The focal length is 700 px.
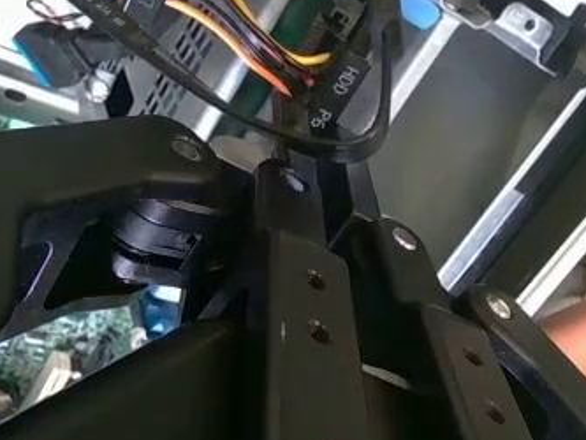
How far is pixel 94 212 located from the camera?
0.10 metres

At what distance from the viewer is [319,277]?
0.09 metres

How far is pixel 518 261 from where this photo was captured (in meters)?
0.20

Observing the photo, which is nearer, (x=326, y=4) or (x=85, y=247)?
(x=85, y=247)

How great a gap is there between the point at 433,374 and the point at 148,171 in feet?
0.16

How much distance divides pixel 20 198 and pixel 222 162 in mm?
41

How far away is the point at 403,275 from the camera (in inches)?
4.43

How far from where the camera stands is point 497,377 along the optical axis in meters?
0.09

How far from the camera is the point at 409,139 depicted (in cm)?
25.5

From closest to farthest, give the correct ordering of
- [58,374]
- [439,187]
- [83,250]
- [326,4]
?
[83,250] < [326,4] < [439,187] < [58,374]

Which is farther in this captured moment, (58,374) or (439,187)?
(58,374)

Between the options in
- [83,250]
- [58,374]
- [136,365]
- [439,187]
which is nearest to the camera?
[136,365]

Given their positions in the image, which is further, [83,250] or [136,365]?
[83,250]

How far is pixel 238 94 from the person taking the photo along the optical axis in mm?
166

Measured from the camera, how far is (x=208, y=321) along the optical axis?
0.09m

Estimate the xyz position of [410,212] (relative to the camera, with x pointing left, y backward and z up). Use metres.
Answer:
(-0.040, -0.239, 0.003)

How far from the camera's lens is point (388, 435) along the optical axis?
0.08 meters

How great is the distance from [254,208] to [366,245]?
2.3cm

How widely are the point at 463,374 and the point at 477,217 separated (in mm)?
114

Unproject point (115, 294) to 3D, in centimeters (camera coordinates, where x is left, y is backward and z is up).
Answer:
(2.8, -11.0, -1.2)

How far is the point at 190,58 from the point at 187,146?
2.80 inches

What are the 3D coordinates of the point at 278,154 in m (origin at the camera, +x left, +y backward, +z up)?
(0.003, -0.137, 0.013)

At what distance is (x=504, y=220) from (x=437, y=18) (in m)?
0.06
